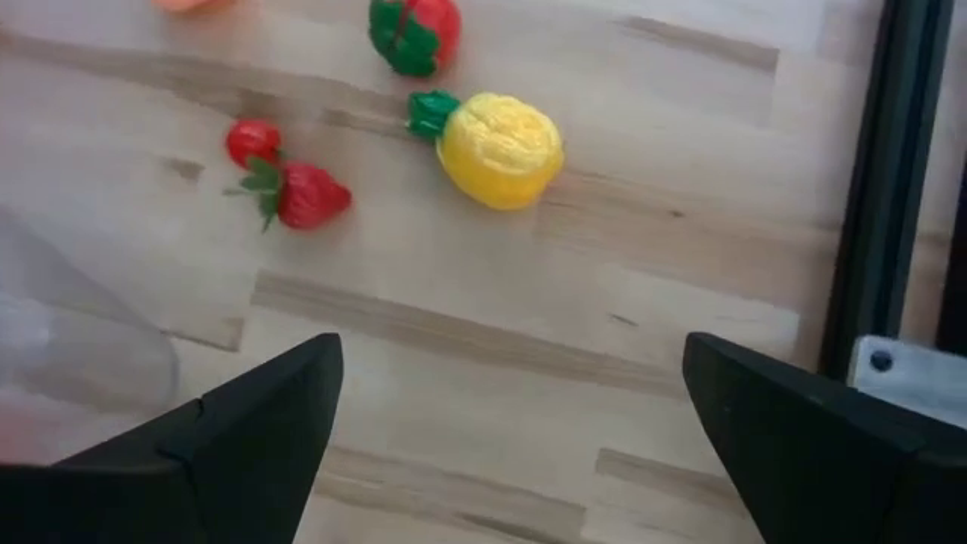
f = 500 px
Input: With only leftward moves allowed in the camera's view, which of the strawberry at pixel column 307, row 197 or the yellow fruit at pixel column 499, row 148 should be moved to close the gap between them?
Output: the yellow fruit
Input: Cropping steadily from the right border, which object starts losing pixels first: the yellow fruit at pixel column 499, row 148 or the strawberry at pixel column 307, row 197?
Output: the yellow fruit
